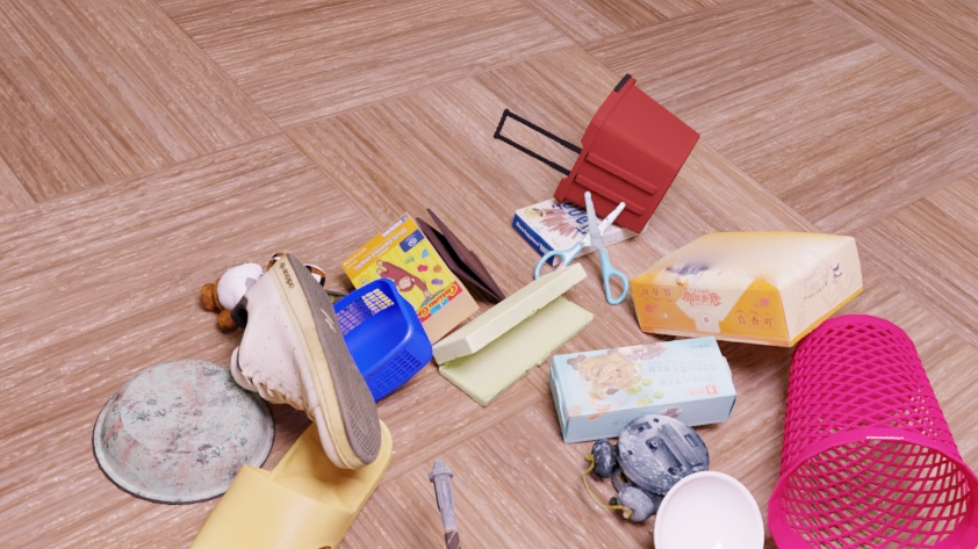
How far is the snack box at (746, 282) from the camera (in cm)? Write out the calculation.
Opposite edges: (631, 288), (863, 288)
Physical size ≈ 24.5 cm
Apparent size = 863 - 631 = 232 px
Focal length ≈ 1070 px
Distance from the camera = focal length × physical size / apparent size = 1070 × 24.5 / 232 = 113.0 cm
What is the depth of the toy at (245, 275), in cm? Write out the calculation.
Opposite edges: (216, 325), (323, 270)
Physical size ≈ 12.0 cm
Apparent size = √((323 - 216)² + (325 - 270)²) = 120 px
Distance from the camera = focal length × physical size / apparent size = 1070 × 12.0 / 120 = 107.0 cm
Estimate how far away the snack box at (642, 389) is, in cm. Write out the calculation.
Opposite edges: (553, 401), (732, 378)
Physical size ≈ 17.8 cm
Apparent size = √((732 - 553)² + (401 - 378)²) = 180 px
Distance from the camera = focal length × physical size / apparent size = 1070 × 17.8 / 180 = 105.8 cm
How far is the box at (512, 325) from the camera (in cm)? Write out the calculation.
Opposite edges: (438, 371), (586, 276)
Physical size ≈ 18.2 cm
Apparent size = √((586 - 438)² + (371 - 276)²) = 176 px
Distance from the camera = focal length × physical size / apparent size = 1070 × 18.2 / 176 = 110.6 cm
